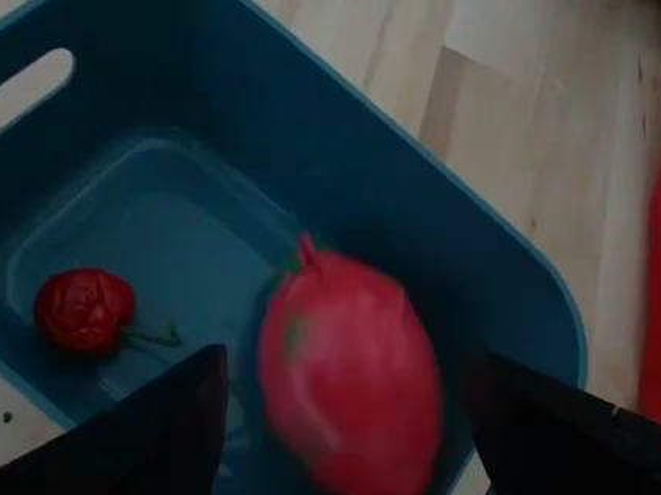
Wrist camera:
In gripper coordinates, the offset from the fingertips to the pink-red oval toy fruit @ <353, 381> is 0.003 metres right, 0.010 metres down and 0.015 metres forward.
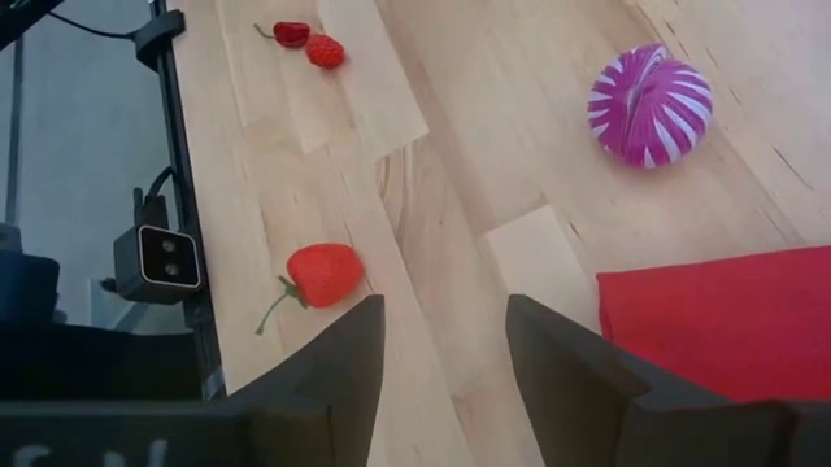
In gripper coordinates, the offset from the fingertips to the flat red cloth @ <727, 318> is 0.123 metres right, 0.038 metres down and 0.057 metres forward.
